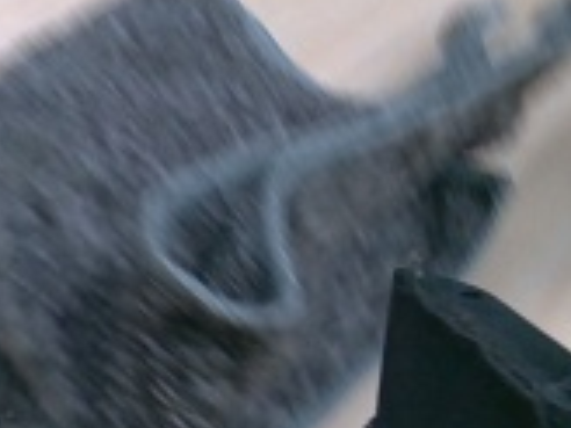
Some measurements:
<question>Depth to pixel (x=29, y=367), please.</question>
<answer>about 14.6 cm</answer>
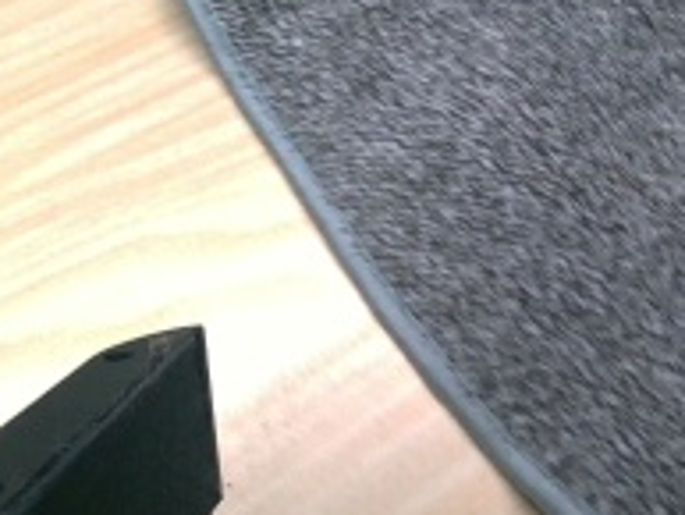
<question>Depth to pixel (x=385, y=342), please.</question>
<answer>about 15.0 cm</answer>
